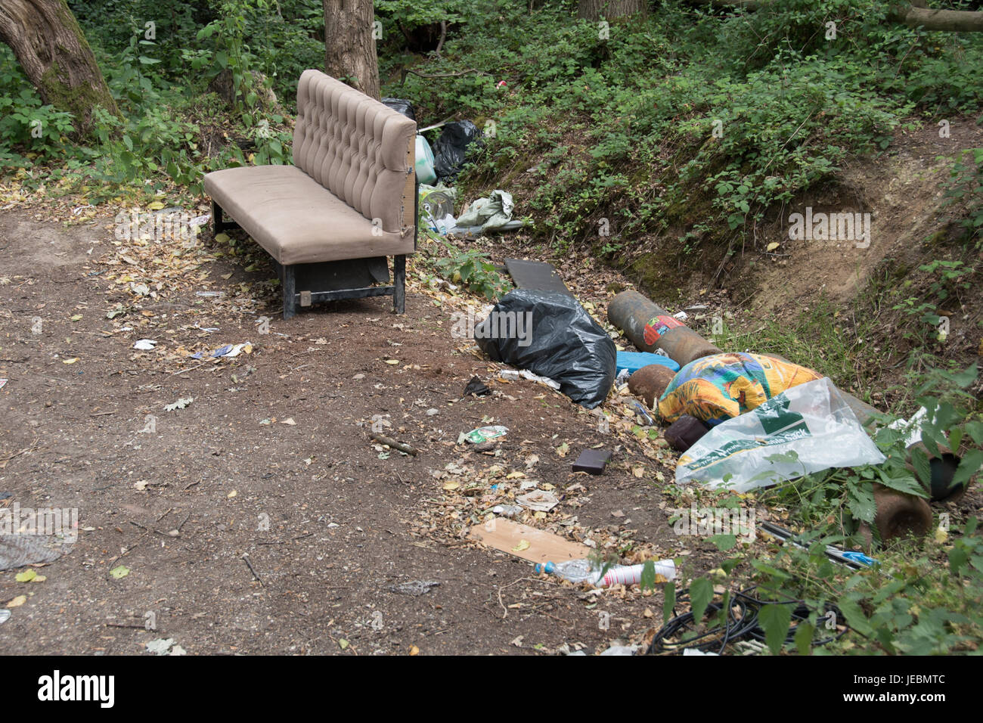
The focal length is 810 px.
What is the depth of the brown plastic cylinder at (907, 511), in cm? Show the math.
Endpoints: (875, 518), (933, 518)
Actual size ~ 28.6 cm
Size in the image = 933 - 875 = 58 px
Depth = focal length * actual size / size in the image = 810 * 28.6 / 58 = 399.4 cm
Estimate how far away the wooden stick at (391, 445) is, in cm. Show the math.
Endpoints: (370, 434), (417, 453)
Actual size ~ 27.5 cm
Size in the image = sqrt((417 - 370)**2 + (453 - 434)**2) = 51 px
Depth = focal length * actual size / size in the image = 810 * 27.5 / 51 = 436.8 cm
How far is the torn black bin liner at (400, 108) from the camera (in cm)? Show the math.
Endpoints: (380, 99), (415, 117)
Actual size ~ 45.1 cm
Size in the image = sqrt((415 - 380)**2 + (117 - 99)**2) = 39 px
Depth = focal length * actual size / size in the image = 810 * 45.1 / 39 = 936.7 cm
